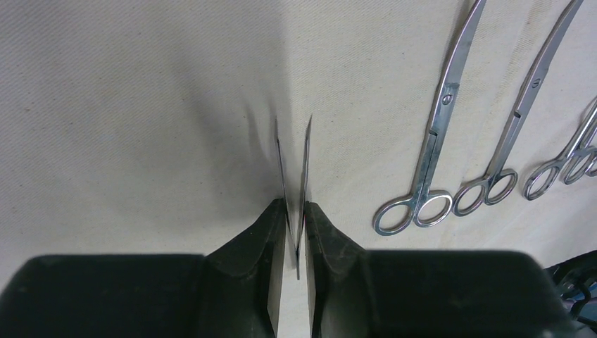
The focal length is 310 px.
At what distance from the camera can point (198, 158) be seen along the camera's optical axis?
0.392 feet

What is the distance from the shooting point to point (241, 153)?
0.125 metres

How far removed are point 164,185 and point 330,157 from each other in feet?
0.236

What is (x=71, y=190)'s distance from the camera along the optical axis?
0.362 ft

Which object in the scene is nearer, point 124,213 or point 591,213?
point 124,213

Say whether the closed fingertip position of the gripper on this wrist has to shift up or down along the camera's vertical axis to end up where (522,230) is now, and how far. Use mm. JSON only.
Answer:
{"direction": "down", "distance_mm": 32}

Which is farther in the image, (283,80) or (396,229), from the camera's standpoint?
(396,229)

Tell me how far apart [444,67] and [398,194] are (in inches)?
2.84

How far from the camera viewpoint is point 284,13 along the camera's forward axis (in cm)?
9.9

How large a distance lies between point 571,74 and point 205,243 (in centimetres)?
21.0

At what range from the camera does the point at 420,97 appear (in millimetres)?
138

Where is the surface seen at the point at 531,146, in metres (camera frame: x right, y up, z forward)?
(0.145, 0.015, 0.188)

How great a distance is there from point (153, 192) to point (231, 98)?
0.050m

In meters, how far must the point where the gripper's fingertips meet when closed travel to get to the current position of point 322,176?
0.021

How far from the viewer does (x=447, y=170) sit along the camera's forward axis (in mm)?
174

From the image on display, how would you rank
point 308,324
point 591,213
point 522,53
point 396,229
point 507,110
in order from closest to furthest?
point 522,53
point 507,110
point 396,229
point 308,324
point 591,213

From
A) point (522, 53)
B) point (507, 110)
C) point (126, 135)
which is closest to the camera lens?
point (126, 135)

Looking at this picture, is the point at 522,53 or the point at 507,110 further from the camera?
the point at 507,110

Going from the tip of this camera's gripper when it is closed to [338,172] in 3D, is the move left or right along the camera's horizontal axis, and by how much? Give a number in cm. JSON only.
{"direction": "right", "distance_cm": 2.2}

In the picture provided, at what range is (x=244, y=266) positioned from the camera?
7.2 centimetres

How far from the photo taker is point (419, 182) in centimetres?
17.0

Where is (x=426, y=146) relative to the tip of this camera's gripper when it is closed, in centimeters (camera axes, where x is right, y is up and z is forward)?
(6.8, 3.0, 0.6)

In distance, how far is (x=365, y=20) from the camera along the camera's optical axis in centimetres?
10.9

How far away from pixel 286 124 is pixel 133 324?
101 mm

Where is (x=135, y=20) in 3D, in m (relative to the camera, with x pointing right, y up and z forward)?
(-0.047, 0.044, 0.088)

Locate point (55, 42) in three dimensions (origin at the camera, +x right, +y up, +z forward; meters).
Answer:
(-0.068, 0.036, 0.085)

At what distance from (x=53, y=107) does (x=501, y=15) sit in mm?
170
